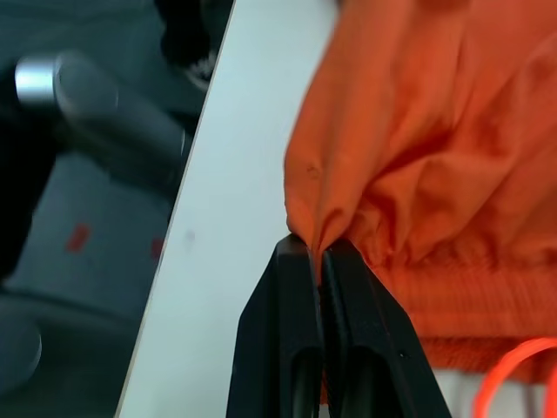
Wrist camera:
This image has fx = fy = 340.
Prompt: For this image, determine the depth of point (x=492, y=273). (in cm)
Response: about 10.7 cm

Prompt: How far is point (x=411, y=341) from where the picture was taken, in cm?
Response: about 6.3 cm

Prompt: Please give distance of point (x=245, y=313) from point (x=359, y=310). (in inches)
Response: about 0.9 in

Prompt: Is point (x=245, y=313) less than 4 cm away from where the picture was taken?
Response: no

